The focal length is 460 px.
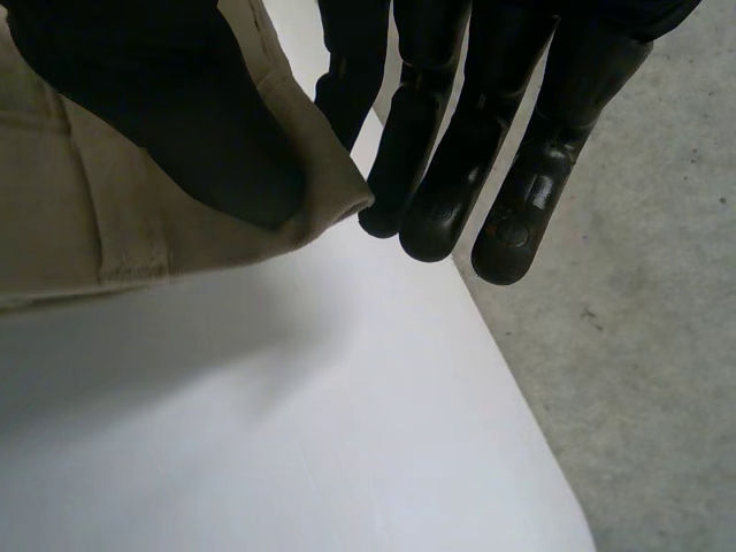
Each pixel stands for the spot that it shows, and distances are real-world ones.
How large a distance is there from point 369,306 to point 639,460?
14.37 inches

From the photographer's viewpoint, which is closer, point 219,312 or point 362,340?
point 219,312

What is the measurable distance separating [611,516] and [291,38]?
632mm

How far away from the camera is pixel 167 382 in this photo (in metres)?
0.247

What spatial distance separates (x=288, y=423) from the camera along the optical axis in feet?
0.965

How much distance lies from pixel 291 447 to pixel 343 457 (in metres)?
0.044

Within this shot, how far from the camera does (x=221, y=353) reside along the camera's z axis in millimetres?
277

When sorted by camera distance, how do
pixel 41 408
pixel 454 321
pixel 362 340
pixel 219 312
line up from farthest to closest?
pixel 454 321 → pixel 362 340 → pixel 219 312 → pixel 41 408

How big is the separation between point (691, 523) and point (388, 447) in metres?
0.390

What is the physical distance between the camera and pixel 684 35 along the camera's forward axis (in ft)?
1.396

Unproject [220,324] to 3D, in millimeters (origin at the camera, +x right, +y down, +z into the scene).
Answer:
(-90, 33, 283)

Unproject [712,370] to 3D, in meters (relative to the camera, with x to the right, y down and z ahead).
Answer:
(0.355, 0.101, 0.457)

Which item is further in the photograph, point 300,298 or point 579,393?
point 579,393

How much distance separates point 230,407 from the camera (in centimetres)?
26.9

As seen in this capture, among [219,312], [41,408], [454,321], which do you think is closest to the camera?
[41,408]

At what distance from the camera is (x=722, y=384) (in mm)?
455

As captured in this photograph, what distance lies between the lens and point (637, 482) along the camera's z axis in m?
0.503

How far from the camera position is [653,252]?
18.21 inches

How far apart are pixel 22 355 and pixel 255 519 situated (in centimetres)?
14.8

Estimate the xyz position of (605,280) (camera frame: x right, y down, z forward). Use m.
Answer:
(0.260, 0.008, 0.485)

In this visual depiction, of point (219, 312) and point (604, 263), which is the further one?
point (604, 263)

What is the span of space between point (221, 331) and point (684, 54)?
0.487 metres

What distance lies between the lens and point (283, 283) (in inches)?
13.14
